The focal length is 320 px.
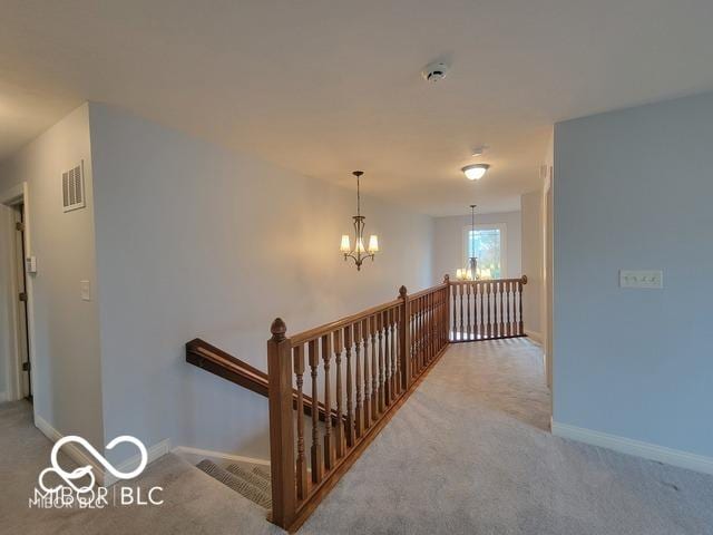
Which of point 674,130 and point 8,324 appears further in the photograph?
point 8,324

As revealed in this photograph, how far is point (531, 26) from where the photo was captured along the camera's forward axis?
1.34 m

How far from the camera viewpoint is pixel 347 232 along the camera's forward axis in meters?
4.42

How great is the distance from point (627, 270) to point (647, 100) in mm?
1045

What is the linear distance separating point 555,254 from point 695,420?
4.10 feet

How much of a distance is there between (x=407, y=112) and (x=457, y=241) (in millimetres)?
5785

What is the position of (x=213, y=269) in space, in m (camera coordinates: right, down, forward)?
(-1.13, 0.01, 2.56)

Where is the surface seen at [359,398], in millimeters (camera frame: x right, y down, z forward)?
(19, 905, 2244)

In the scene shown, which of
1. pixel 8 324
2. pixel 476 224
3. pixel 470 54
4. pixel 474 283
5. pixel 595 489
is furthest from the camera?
pixel 476 224

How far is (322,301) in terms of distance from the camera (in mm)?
3906

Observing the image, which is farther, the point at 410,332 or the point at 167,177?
the point at 410,332

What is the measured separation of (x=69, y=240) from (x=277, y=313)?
66.2 inches

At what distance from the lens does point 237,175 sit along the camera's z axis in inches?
110

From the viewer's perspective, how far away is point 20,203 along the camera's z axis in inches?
113

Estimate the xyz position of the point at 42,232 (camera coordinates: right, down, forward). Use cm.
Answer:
(-231, -26, 239)

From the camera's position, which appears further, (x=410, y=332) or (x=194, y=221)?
(x=410, y=332)

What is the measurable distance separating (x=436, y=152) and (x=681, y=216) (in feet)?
5.67

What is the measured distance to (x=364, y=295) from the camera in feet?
15.8

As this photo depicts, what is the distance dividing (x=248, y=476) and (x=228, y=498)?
0.92m

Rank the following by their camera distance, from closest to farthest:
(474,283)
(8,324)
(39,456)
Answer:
(39,456)
(8,324)
(474,283)

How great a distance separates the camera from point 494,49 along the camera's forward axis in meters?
1.48

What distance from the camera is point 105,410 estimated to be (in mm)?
1908

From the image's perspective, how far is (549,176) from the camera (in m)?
2.73
